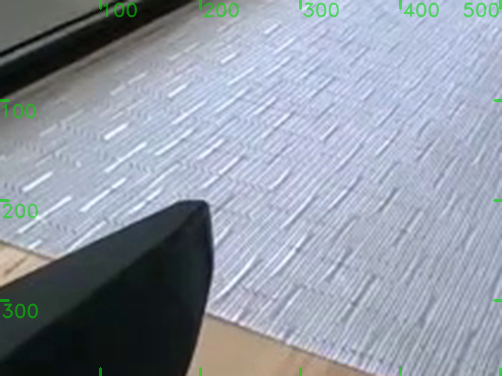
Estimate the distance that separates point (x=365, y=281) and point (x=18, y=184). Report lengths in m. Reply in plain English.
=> Around 0.174 m.
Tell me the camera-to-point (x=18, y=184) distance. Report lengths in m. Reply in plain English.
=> It's 0.401 m away.
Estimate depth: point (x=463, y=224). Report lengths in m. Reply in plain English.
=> Approximately 0.368 m.
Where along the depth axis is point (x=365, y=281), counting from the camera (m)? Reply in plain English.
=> It's 0.336 m away.
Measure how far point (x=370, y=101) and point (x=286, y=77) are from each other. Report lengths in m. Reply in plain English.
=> Close to 0.059 m.
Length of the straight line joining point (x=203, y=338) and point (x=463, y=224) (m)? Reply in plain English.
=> Around 0.136 m.
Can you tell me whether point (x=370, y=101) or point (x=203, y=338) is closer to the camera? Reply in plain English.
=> I'd say point (x=203, y=338).
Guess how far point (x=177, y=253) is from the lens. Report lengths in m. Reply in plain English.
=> Looks like 0.099 m.
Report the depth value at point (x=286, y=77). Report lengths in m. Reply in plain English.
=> 0.498 m or so.
